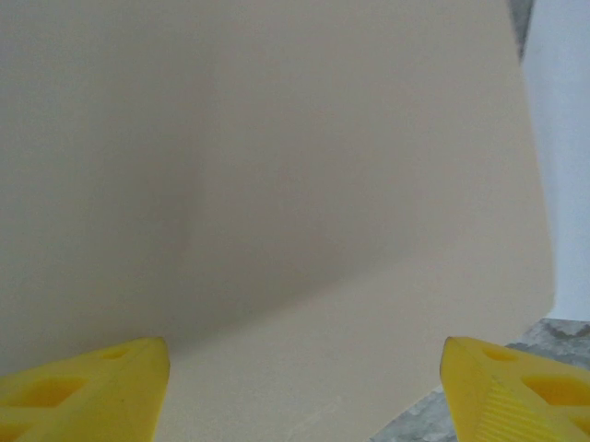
Question: How far does pixel (200, 95) lie from the point of view of this shot? Measure in inches. Roughly is fine.
Answer: 4 in

Question: How far apart are pixel (571, 380) and pixel (5, 309) in real space, point to point? Measure in inches. Roughly is fine.
Answer: 5 in

Question: Tell me the distance from the camera to pixel (571, 380). Measure in inches. Roughly is fine.
Answer: 3 in

Question: Which is more close to camera, pixel (5, 309) or pixel (457, 127)?
Answer: Pixel (5, 309)

Question: i need the depth for pixel (413, 307)
Measure in inches. Roughly is fine.
Answer: 5 in

Question: does the camera sit more than 8.1 in from pixel (406, 424)
Answer: Nope

Question: Pixel (66, 419) — depth? Measure in inches. Roughly is fine.
Answer: 2 in

Question: Please estimate how far pixel (200, 95) lies from pixel (457, 127). Measure in inches. Roughly is fine.
Answer: 4 in

